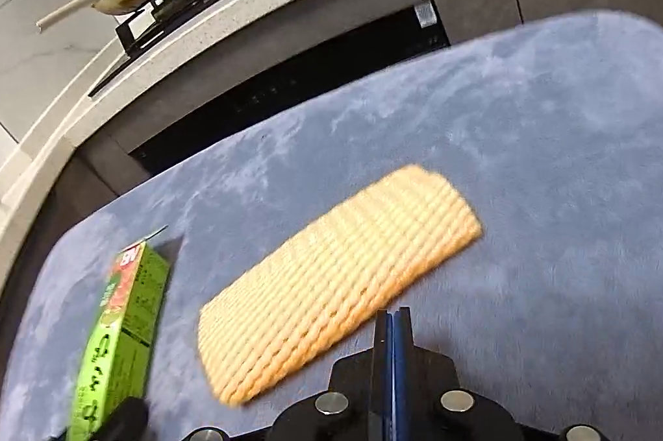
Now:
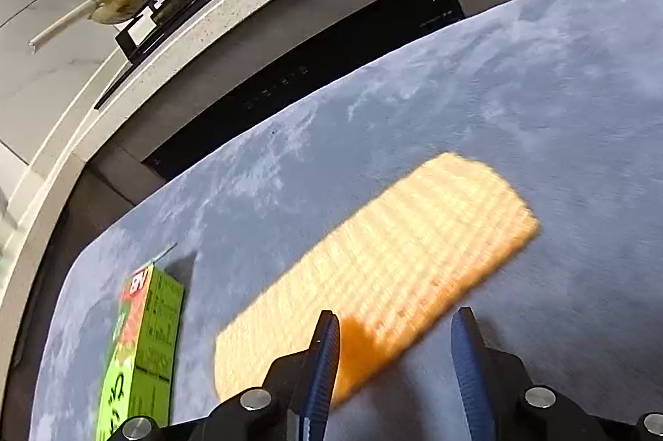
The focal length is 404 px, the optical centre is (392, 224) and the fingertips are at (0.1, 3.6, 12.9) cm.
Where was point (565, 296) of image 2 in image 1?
[499, 288]
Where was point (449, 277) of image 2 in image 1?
[403, 264]
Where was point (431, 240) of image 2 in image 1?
[391, 234]
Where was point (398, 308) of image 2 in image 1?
[360, 287]
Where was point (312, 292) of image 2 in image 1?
[290, 270]
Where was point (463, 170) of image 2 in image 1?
[424, 179]
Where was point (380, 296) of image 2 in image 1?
[346, 276]
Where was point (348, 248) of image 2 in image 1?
[323, 236]
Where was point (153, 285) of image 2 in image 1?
[143, 259]
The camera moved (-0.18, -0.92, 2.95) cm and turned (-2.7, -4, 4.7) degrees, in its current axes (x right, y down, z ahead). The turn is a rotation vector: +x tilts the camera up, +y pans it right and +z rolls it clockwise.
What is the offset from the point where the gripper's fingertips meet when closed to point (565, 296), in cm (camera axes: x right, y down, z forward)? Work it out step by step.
Same point in image 1: (499, 288)
Lens distortion: too large to triangulate
Estimated depth ≈ 12.1 cm
Right of the camera ≈ 5.6 cm
Down from the camera ≈ 2.3 cm
Offset = (right, down, depth) - fingertips = (5.6, 2.3, 12.1) - (0.1, 3.6, 12.9) = (5.5, -1.3, -0.8) cm
Is that point where the fingertips would close? no
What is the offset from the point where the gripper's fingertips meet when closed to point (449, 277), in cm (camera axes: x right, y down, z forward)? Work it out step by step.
Same point in image 1: (403, 264)
Lens distortion: small
With the camera's turn undone = (403, 264) rotated by (2.7, 4, -4.7) degrees = (434, 243)
Disparity in y = 243 - 277 = -34 px
Pixels from centre = 243 - 224 = 19 px
Depth = (focal length × move down - pixels from centre × move ahead) / disparity = (404 × (-0.92) - 19 × 2.95) / (-34) = (-371.68 - 56.05) / (-34) = -427.73 / (-34) = 12.6 cm
Right of the camera = (x - centre x) × depth / focal length = (449 - 392) × 12.6 / 404 = 1.8 cm
Down from the camera = (y - centre y) × depth / focal length = (277 - 224) × 12.6 / 404 = 1.7 cm
Offset = (right, down, depth) - fingertips = (1.8, 1.7, 12.6) - (0.1, 3.6, 12.9) = (1.7, -1.9, -0.3) cm
Is that point where the fingertips would close? no
